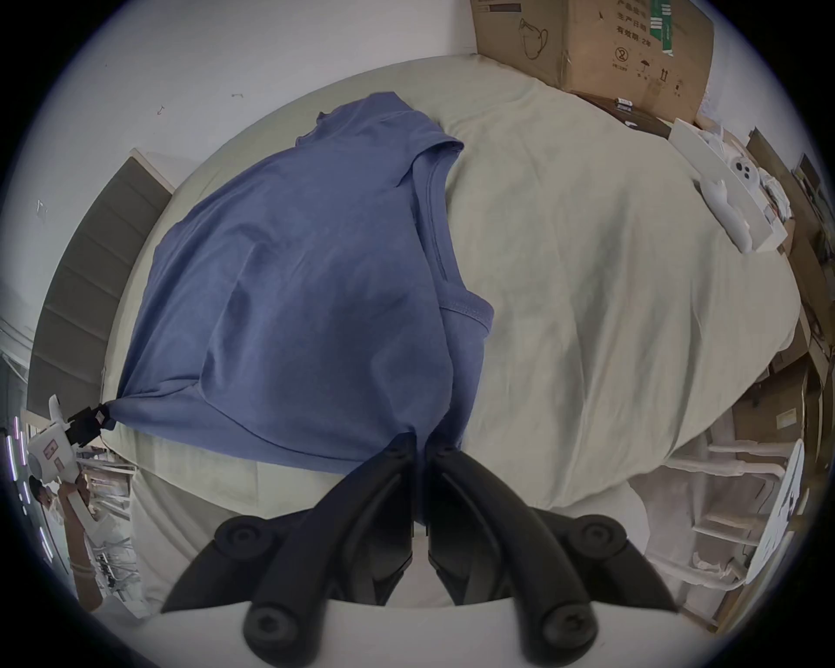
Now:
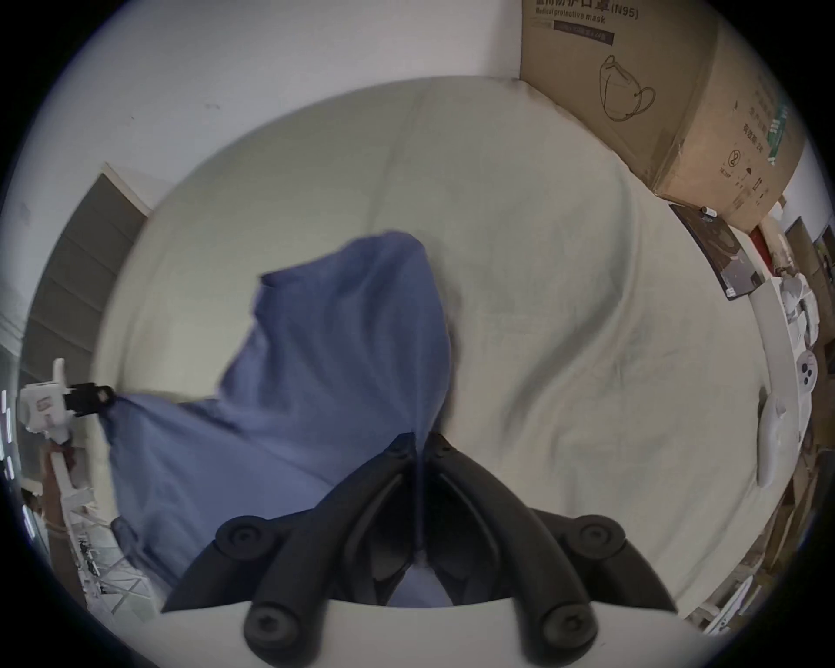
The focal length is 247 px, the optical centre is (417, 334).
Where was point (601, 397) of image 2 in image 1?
[503, 132]
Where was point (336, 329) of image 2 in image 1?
[353, 136]
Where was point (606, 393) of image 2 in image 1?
[506, 132]
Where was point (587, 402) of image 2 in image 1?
[493, 133]
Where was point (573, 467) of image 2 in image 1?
[492, 151]
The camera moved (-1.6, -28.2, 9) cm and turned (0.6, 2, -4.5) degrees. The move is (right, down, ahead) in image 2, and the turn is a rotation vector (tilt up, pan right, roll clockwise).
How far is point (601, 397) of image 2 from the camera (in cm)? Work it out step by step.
In image 1: (503, 132)
Lens distortion: too large to triangulate
Depth by eye ≈ 14.3 cm
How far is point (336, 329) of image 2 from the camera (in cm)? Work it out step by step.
In image 1: (353, 136)
Lens distortion: too large to triangulate
Depth by eye ≈ 18.0 cm
